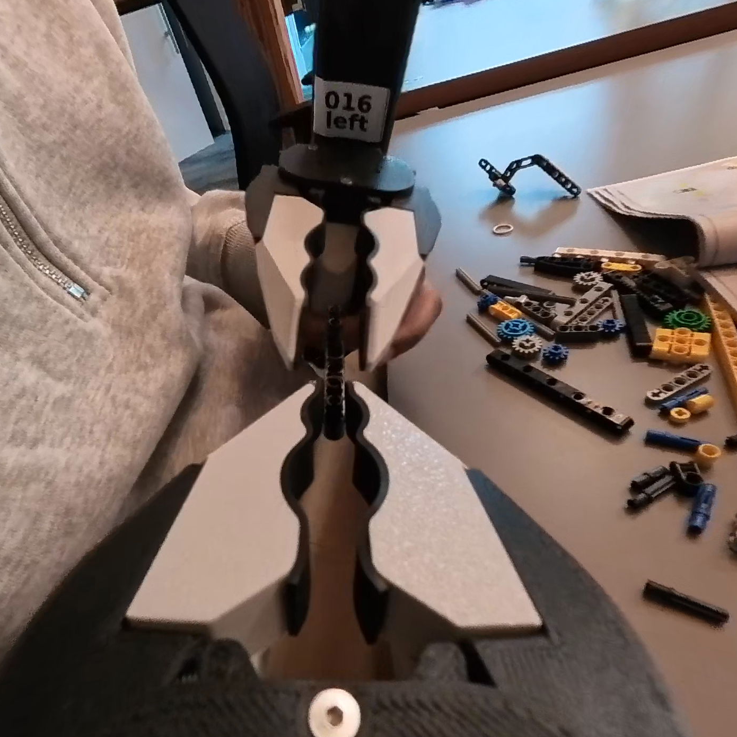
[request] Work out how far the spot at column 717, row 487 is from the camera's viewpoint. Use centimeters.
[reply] 18.9 centimeters
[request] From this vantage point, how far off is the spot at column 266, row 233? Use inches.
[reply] 7.4 inches
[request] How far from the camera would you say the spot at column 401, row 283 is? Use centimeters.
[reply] 17.9 centimeters
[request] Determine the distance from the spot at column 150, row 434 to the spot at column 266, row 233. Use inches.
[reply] 3.9 inches
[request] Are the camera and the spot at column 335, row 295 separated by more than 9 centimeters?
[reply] yep
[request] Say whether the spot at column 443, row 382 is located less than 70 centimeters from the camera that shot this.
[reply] yep
